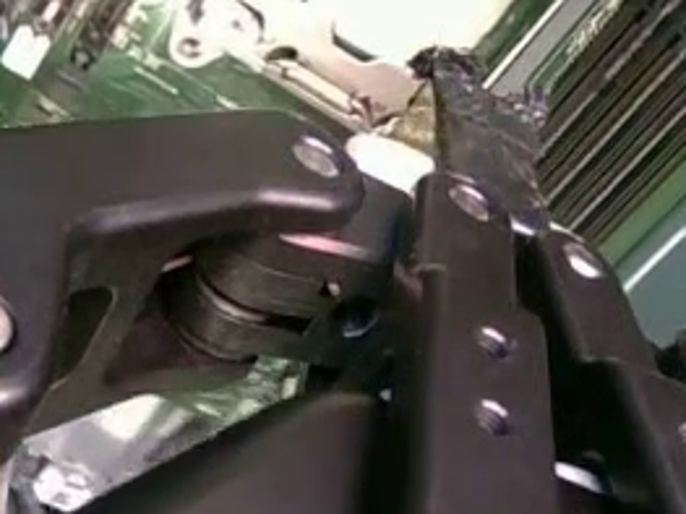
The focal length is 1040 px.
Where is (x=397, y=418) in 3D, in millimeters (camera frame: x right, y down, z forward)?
(4, 13, 84)

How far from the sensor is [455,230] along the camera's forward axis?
4.34 inches

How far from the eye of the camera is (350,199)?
111 mm

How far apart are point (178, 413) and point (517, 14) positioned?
16.4cm

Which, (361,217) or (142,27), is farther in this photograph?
(142,27)

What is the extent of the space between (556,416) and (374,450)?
1.13 inches

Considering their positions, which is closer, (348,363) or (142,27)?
(348,363)

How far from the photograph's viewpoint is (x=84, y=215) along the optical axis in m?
0.087

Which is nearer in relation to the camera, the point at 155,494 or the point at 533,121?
the point at 155,494

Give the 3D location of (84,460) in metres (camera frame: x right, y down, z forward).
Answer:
(-0.079, 0.062, 0.324)

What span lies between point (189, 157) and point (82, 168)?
0.040 feet

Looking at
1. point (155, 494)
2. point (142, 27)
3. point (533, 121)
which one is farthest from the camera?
point (142, 27)

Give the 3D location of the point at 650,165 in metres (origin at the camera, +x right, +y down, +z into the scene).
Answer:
(0.074, -0.022, 0.244)

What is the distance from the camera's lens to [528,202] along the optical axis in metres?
0.134

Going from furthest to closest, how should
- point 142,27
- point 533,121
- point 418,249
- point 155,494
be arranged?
point 142,27
point 533,121
point 418,249
point 155,494

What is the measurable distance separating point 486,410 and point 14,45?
0.524 ft

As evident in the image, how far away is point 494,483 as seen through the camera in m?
0.076

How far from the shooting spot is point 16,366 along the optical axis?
0.071m

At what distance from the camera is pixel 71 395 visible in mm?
98

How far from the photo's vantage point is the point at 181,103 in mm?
239

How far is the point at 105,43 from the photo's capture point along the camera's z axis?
0.225 metres

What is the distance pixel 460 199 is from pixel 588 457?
35 mm

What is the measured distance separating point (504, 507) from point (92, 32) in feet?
0.573
